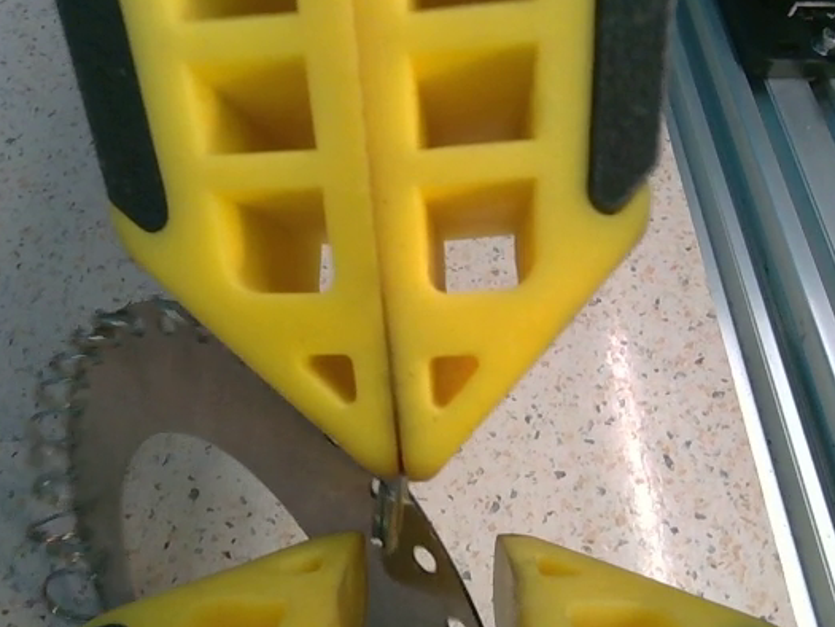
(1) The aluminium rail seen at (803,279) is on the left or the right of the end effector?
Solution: right
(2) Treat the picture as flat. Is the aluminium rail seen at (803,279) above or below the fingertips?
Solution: above
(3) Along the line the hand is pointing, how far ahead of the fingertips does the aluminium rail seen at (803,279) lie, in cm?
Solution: approximately 16.5 centimetres
